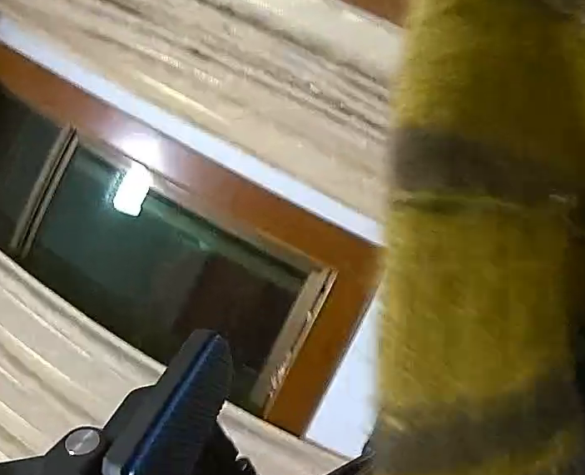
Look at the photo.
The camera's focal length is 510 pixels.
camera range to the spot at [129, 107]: 1.40 meters.
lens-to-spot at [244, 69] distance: 1.30 meters.
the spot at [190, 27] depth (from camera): 1.32 meters.
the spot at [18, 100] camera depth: 1.48 meters.
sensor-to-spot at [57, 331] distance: 1.41 meters.
